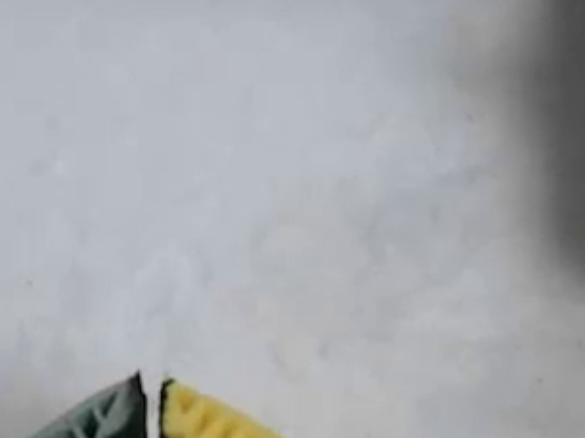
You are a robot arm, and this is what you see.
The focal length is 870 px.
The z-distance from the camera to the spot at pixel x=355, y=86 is 23.2 cm.
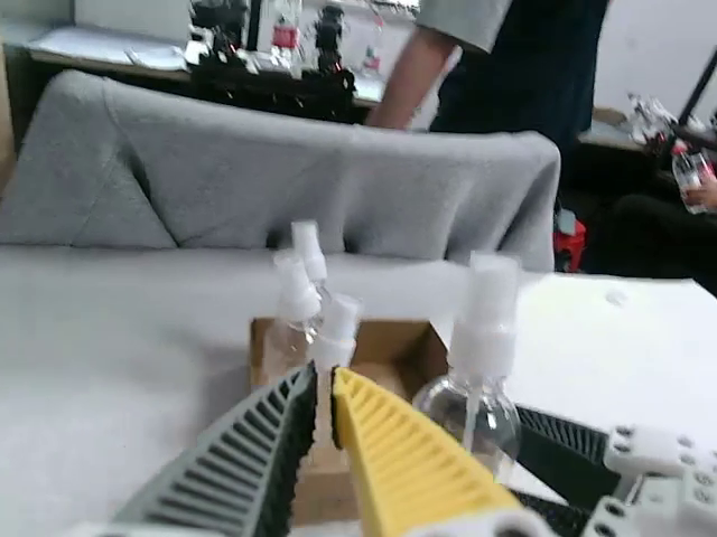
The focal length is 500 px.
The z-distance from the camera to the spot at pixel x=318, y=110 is 128.1 cm.
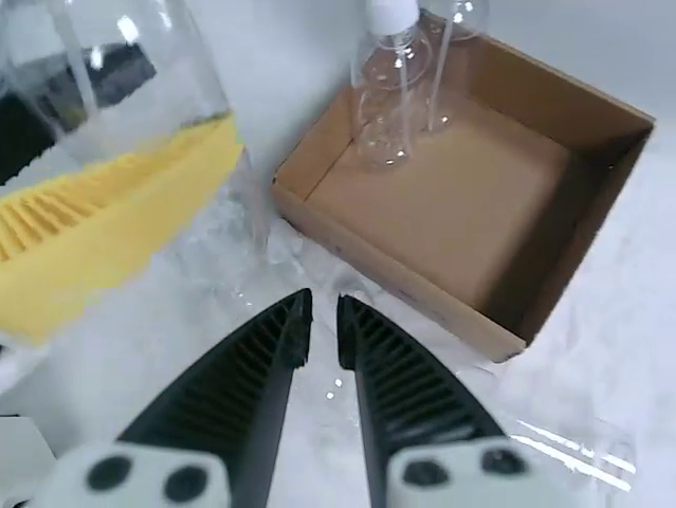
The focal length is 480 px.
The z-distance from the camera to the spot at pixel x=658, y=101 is 33.8 cm.
